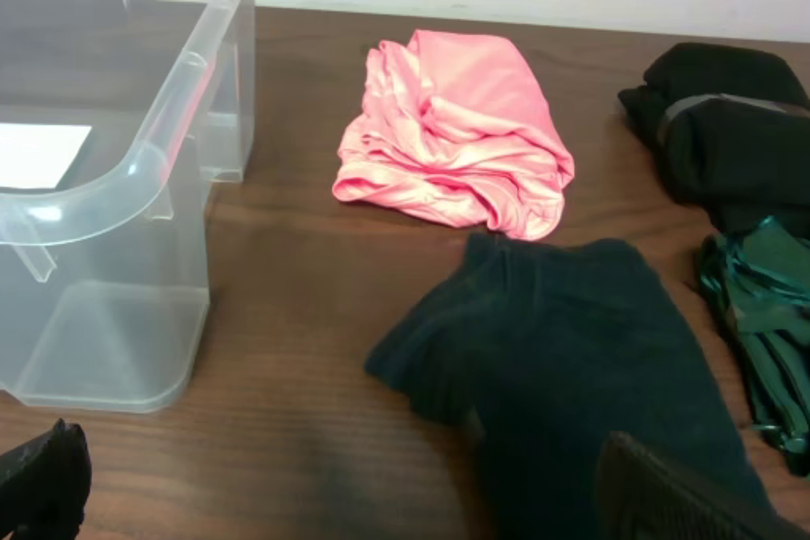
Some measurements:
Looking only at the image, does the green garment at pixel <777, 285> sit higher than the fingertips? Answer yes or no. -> Yes
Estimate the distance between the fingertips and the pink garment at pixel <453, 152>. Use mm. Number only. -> 265
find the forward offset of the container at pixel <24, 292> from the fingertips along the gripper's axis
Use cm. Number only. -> 6.8
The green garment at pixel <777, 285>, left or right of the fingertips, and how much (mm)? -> right: 214
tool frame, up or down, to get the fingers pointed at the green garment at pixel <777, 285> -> down
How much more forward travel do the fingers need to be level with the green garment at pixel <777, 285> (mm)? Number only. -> 158
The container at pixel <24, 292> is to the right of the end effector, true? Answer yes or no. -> No
